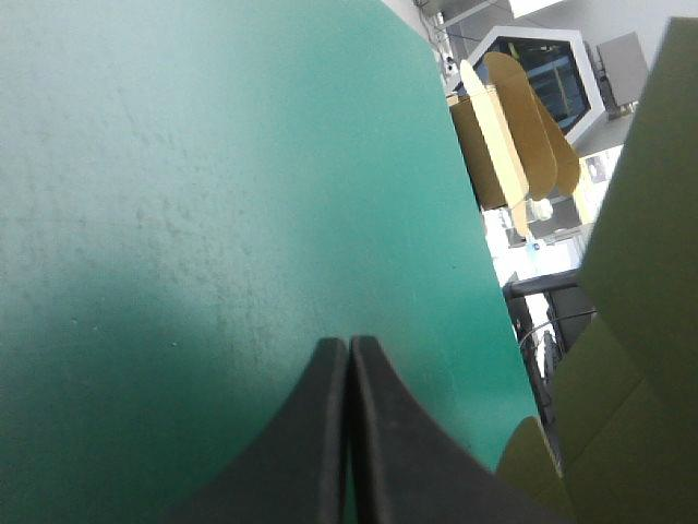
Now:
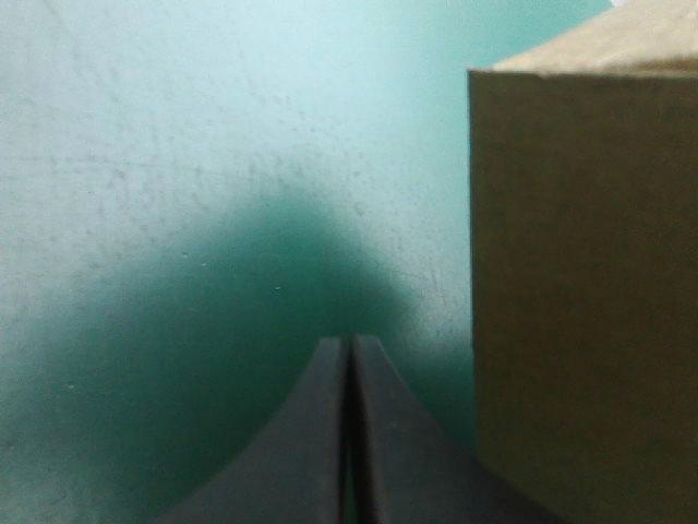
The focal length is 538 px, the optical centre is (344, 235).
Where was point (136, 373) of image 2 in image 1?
[30, 464]
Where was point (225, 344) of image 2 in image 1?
[123, 413]
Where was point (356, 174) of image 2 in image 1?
[240, 213]
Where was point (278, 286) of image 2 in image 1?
[174, 340]
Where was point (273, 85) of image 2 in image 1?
[155, 123]
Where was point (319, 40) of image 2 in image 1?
[196, 74]
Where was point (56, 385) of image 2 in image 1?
out of view
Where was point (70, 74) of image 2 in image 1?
out of view
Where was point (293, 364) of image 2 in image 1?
[193, 421]
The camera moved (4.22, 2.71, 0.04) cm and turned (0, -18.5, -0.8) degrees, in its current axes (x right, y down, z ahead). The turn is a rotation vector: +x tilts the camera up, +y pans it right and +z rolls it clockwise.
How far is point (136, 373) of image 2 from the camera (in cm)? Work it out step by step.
Match in image 1: (30, 464)
Lens distortion: small
Corrected for the turn = (30, 464) rotated by (0, 18.5, 0.8) degrees = (229, 434)
Shift in x = 229 - 136 = 93 px
Pixels from centre = 229 - 344 = -115 px
Depth = (focal length * move right - pixels from centre * move ahead) / shift = (538 * 4.22 - (-115) * 0.04) / 93 = (2270.36 - (-4.6)) / 93 = 2274.96 / 93 = 24.5 cm
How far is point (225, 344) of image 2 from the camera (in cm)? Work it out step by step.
Match in image 1: (123, 413)
Lens distortion: small
Corrected for the turn = (123, 413) rotated by (0, 18.5, 0.8) degrees = (306, 398)
Shift in x = 306 - 225 = 81 px
Pixels from centre = 306 - 344 = -38 px
Depth = (focal length * move right - pixels from centre * move ahead) / shift = (538 * 4.22 - (-38) * 0.04) / 81 = (2270.36 - (-1.52)) / 81 = 2271.88 / 81 = 28.0 cm
